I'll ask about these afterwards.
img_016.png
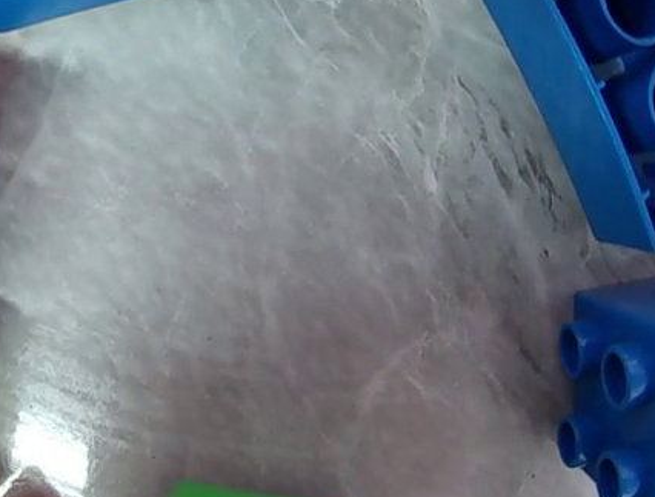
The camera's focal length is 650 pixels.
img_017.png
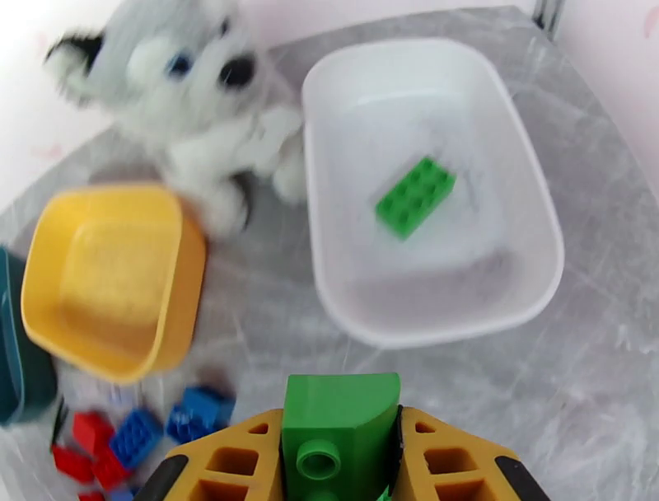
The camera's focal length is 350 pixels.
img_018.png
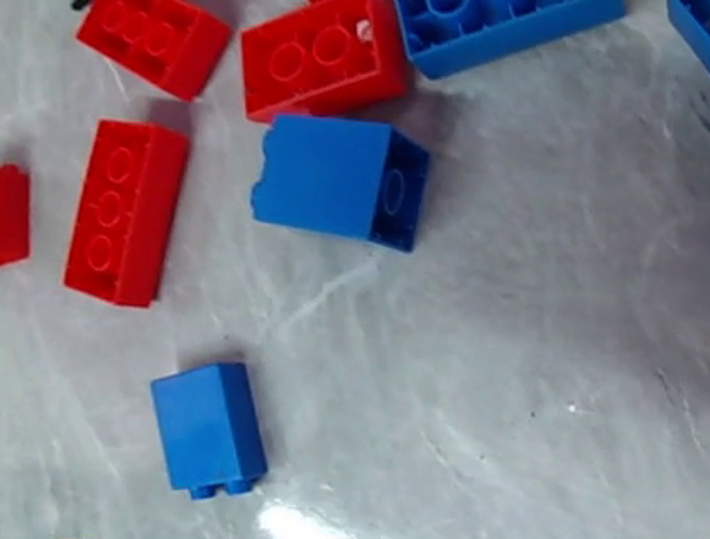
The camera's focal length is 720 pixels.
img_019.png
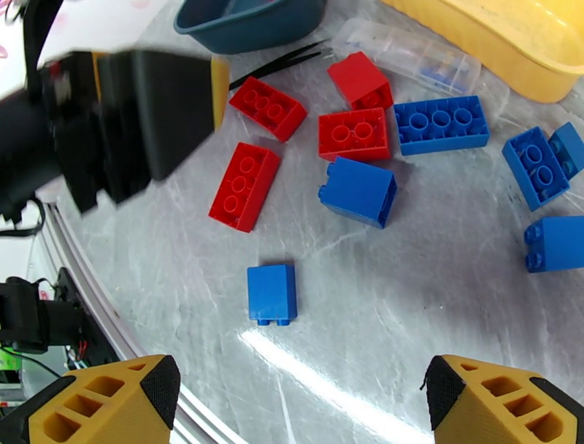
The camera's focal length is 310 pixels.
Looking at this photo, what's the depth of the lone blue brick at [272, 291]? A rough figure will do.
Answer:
21 cm.
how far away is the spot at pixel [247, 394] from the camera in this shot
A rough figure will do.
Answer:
22 cm.
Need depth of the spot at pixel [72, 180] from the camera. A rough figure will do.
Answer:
9 cm.
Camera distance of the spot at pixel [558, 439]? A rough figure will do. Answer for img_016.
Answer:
10 cm.
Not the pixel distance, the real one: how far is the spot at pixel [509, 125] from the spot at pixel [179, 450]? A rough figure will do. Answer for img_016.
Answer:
8 cm.
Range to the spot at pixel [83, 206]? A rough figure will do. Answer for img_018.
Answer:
25 cm.
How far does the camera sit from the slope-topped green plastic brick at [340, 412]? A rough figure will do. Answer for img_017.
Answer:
7 cm.
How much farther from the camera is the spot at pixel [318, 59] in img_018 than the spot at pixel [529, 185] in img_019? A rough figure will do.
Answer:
6 cm.
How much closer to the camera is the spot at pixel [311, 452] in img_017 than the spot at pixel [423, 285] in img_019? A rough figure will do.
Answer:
12 cm.
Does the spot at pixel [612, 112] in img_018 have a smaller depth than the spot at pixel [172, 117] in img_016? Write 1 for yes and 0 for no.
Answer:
0
